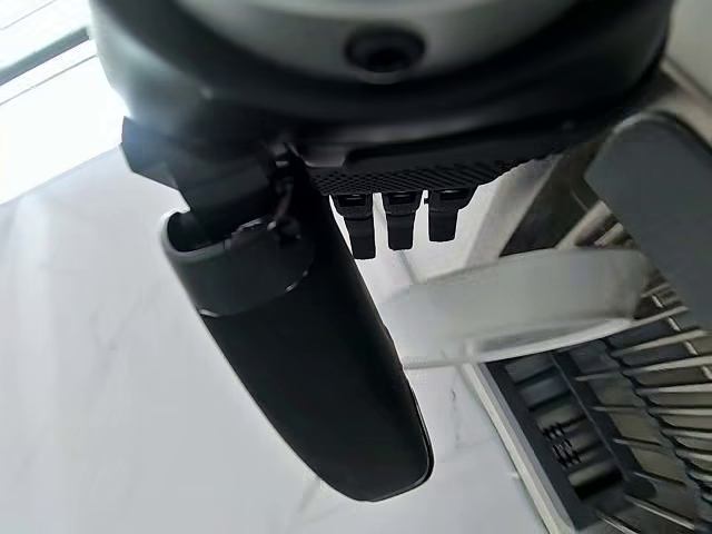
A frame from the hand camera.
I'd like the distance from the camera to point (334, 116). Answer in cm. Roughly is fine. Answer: 5 cm
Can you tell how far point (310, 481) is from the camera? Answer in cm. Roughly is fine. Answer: 45 cm
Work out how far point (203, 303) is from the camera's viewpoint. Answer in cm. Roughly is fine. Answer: 5 cm
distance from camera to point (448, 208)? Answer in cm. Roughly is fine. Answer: 14 cm
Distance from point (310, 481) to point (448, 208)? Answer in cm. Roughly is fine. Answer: 45 cm
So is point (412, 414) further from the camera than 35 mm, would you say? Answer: Yes
